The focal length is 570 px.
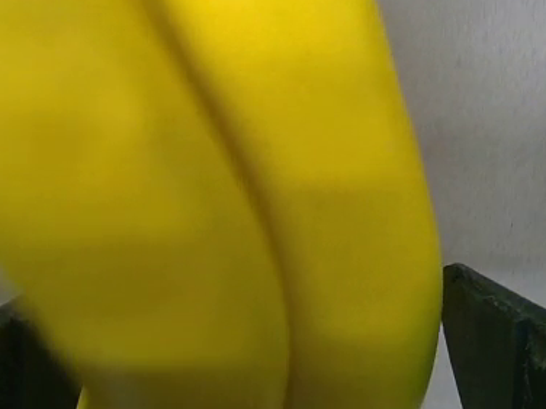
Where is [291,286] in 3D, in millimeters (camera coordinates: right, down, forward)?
(4, 16, 114)

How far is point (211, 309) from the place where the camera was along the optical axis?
0.104m

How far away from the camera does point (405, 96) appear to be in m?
0.158

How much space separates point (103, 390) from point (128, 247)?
0.106 ft

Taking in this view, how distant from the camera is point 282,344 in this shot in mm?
116

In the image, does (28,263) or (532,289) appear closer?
(28,263)

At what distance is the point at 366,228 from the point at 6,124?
66 mm

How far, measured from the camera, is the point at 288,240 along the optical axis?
11.0 cm

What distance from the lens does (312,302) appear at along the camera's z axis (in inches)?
4.53

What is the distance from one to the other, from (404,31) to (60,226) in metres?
0.104

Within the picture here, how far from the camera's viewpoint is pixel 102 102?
0.091 metres

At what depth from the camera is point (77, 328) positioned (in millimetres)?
103

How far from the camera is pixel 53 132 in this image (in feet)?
0.296

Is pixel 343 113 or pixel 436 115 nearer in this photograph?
pixel 343 113

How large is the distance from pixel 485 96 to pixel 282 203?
3.09 inches

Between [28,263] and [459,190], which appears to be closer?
[28,263]

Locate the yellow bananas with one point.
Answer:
(164, 196)

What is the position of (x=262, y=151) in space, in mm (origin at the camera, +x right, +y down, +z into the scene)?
(-2, -10, 104)
